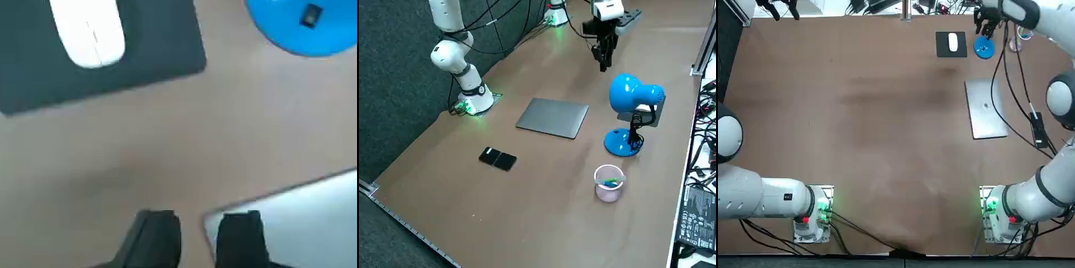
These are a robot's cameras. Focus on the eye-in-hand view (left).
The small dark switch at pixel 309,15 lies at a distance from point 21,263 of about 369 mm.
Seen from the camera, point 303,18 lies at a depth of 350 mm.
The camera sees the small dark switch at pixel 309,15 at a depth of 346 mm.
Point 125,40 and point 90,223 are 185 mm apart.
